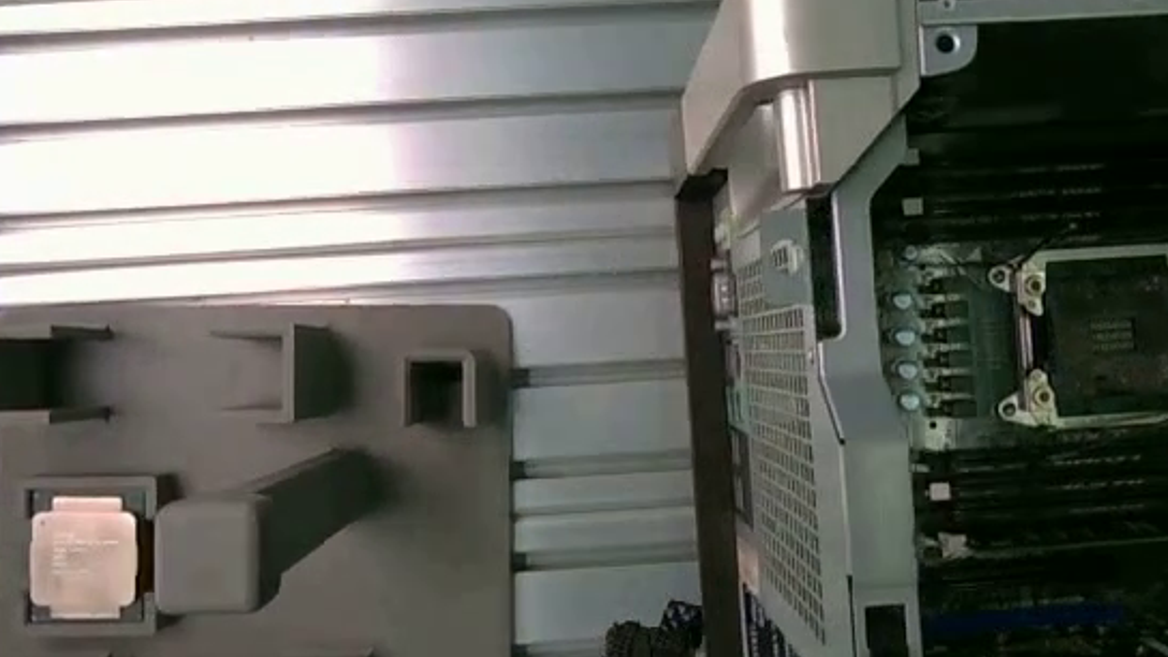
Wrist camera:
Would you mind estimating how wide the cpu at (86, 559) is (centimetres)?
4.4
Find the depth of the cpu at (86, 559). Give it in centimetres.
34.3
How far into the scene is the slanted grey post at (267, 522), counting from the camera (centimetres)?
23.2
